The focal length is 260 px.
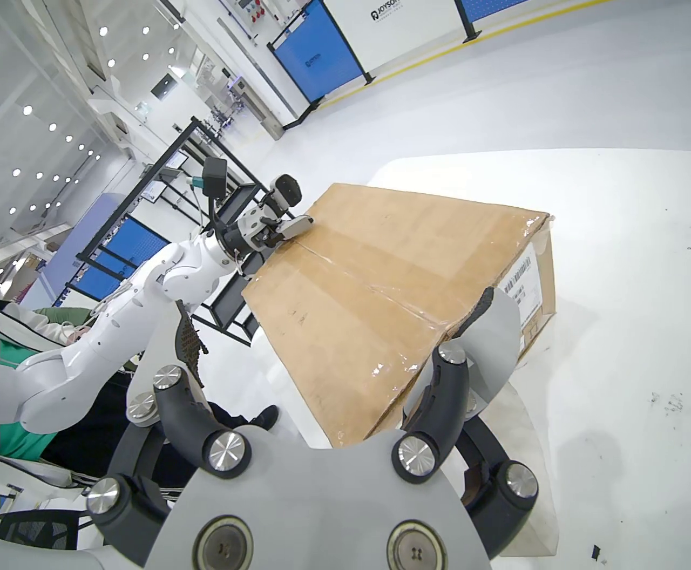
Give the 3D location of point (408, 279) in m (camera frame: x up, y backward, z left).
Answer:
(0.000, -0.231, -0.074)

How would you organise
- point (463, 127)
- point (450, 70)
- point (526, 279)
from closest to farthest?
point (526, 279), point (463, 127), point (450, 70)

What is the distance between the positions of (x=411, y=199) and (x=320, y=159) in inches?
110.30

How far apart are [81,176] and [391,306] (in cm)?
633.2

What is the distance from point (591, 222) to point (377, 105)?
2.965 metres

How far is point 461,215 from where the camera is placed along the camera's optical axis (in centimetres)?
23.0

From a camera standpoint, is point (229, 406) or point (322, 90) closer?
point (229, 406)

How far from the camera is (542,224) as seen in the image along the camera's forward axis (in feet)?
0.595

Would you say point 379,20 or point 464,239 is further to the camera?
point 379,20

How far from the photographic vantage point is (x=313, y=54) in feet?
10.612

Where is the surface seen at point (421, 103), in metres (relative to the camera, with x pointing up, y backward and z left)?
(1.497, -2.098, -0.817)

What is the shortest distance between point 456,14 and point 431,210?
10.416ft

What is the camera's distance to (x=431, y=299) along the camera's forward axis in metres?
0.206

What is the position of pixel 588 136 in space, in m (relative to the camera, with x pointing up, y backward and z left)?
(0.643, -1.019, -1.179)

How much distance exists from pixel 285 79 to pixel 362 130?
2.182 meters

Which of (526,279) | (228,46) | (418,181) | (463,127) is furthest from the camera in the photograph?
(228,46)

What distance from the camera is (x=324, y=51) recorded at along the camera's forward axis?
3.124 m

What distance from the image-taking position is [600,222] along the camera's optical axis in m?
0.288

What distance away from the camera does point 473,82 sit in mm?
1791

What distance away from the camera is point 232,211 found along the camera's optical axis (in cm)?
136.0

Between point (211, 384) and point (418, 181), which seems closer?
point (418, 181)

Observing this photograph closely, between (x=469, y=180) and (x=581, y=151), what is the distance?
162mm

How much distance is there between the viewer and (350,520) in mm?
53
